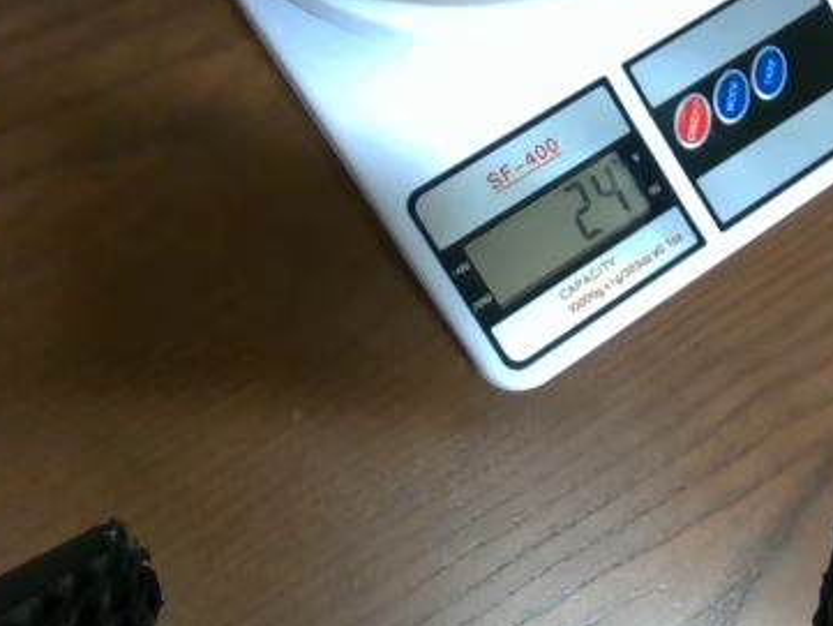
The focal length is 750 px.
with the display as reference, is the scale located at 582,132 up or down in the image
up
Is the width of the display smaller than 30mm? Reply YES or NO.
YES
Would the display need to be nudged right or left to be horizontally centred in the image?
left
